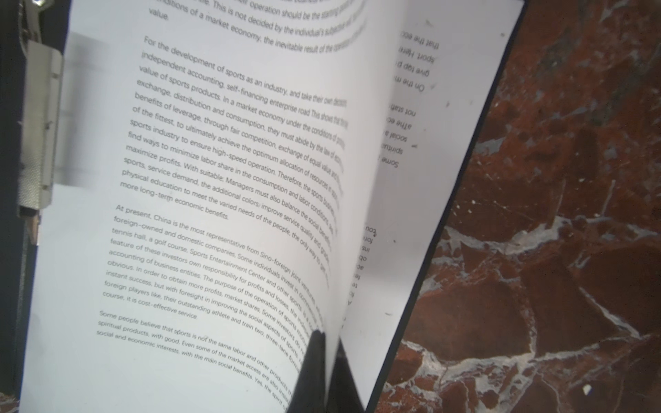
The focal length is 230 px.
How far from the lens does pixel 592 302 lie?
0.484 feet

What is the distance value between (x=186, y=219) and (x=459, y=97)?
0.533ft

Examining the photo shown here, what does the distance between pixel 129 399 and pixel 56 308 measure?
71 millimetres

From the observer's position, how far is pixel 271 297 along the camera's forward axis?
142 mm

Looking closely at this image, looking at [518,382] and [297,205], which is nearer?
[297,205]

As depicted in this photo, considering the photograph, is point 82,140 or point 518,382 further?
point 518,382

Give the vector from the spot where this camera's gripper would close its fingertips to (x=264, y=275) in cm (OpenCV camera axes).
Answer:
(-3.3, -1.3, 4.5)

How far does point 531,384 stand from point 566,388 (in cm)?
2.5

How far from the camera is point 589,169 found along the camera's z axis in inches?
5.24

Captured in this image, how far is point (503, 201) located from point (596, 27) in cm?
9.2

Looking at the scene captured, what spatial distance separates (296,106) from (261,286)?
99 millimetres

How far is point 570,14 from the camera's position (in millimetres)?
119

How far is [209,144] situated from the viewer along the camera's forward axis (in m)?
0.126

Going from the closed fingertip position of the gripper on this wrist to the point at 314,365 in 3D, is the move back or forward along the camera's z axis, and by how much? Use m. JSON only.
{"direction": "back", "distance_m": 0.021}

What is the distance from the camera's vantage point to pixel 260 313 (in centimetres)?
14.4

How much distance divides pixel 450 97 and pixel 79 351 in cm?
26.3

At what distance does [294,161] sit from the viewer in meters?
0.129

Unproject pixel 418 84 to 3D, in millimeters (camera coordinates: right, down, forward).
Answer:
(50, -61, 122)

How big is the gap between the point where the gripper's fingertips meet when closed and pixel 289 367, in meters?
0.075

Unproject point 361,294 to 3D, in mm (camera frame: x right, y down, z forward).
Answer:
(24, 49, 143)

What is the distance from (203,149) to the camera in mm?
127

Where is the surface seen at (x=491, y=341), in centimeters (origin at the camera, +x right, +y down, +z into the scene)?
(11.1, 8.1, 15.2)

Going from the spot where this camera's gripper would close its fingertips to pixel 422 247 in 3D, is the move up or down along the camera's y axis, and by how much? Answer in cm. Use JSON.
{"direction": "up", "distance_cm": 2.9}

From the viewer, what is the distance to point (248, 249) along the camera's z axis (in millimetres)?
137

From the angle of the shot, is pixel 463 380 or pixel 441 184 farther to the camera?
pixel 463 380
